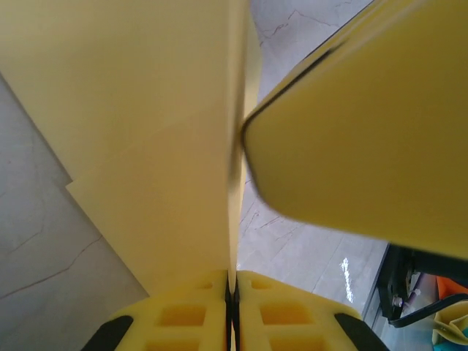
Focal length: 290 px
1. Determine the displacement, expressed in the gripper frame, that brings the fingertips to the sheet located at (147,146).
It's 26 millimetres left, 42 millimetres up and 15 millimetres forward in the gripper's frame.
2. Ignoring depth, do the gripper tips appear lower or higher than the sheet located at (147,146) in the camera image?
The gripper tips are lower in the camera image.
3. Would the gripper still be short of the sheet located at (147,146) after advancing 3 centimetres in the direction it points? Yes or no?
No
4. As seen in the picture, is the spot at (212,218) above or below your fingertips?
The spot at (212,218) appears above the fingertips in the picture.
